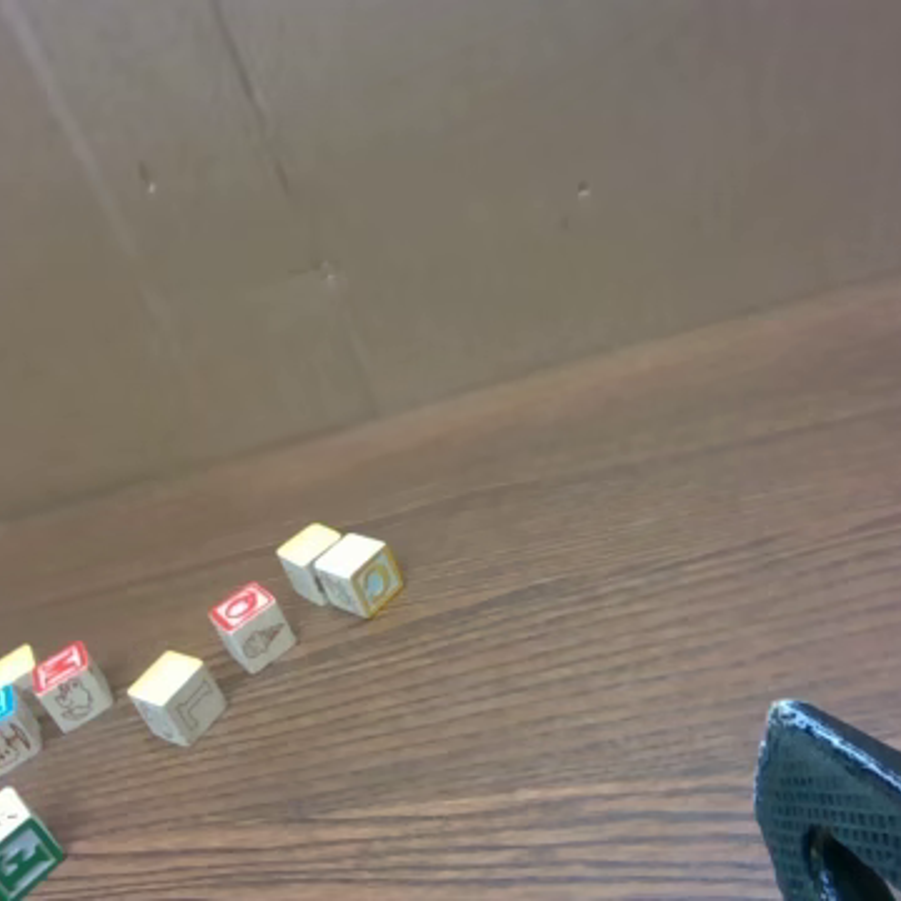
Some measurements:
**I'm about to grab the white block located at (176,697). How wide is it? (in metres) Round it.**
0.04 m

